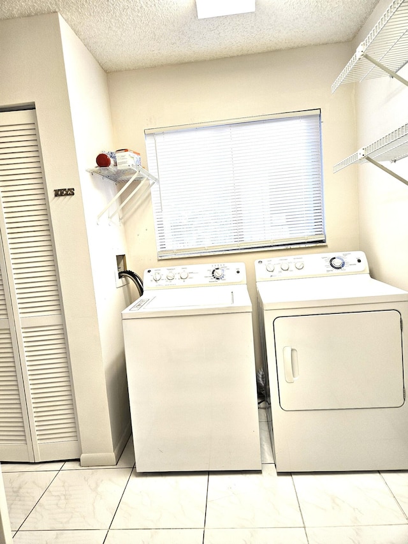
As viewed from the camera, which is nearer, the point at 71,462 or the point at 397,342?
the point at 397,342

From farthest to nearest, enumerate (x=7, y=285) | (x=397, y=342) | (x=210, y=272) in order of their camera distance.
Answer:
(x=210, y=272), (x=7, y=285), (x=397, y=342)

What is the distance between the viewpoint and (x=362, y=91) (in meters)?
2.29

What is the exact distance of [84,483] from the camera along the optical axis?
6.30 ft

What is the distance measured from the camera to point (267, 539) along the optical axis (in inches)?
57.4

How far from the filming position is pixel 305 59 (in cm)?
242

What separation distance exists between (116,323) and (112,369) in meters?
0.30

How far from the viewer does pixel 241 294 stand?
207cm

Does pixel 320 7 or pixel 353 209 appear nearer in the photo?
pixel 320 7

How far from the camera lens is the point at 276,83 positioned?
8.06ft

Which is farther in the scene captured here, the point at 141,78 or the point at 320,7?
the point at 141,78

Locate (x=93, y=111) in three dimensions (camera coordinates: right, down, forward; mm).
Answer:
(-706, -1025, 2221)

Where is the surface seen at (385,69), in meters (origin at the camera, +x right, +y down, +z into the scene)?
(0.72, -0.80, 1.38)

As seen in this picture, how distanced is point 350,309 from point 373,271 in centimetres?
78

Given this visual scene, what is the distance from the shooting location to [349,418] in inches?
69.3

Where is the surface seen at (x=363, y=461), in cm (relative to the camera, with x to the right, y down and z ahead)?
(82, 97, 179)

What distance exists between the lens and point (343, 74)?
1600 mm

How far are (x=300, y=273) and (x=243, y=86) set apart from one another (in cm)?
139

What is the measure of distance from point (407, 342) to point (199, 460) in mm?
1234

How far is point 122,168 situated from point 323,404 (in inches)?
67.5

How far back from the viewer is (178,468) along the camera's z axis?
6.25 feet

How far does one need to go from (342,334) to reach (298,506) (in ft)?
2.71

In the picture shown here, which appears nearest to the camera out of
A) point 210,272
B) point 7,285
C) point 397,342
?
point 397,342
